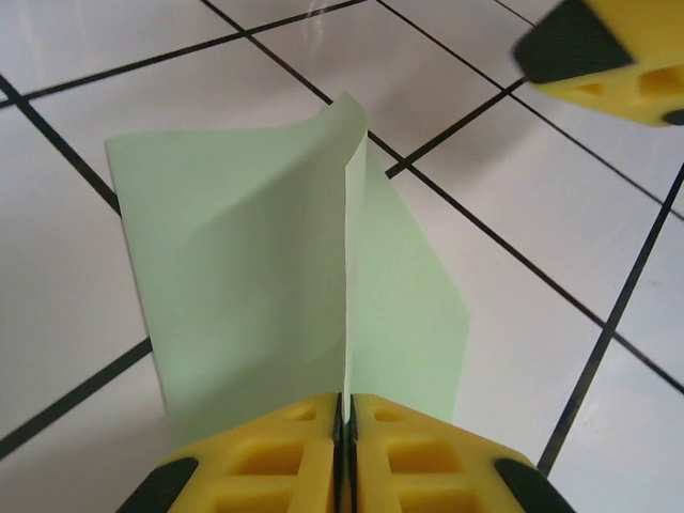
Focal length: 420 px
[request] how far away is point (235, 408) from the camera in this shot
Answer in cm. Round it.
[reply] Roughly 11cm from the viewpoint.
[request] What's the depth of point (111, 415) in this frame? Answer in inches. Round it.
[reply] Looks like 4in.
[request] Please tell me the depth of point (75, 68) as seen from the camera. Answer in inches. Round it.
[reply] Roughly 6in from the viewpoint.
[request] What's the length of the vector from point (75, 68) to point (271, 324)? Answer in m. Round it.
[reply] It comes to 0.13m.
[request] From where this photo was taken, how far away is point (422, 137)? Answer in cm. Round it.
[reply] Looks like 19cm.
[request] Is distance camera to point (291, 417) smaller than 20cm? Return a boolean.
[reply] true
